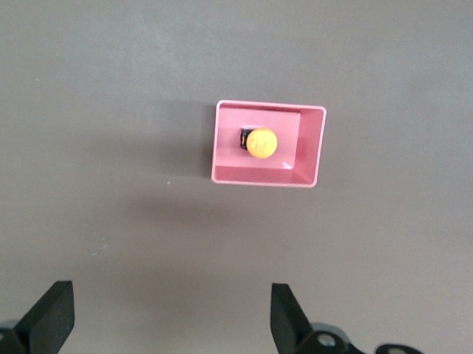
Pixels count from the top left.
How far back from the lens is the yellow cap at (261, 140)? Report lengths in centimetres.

42.5cm

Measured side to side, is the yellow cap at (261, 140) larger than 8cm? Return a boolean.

False

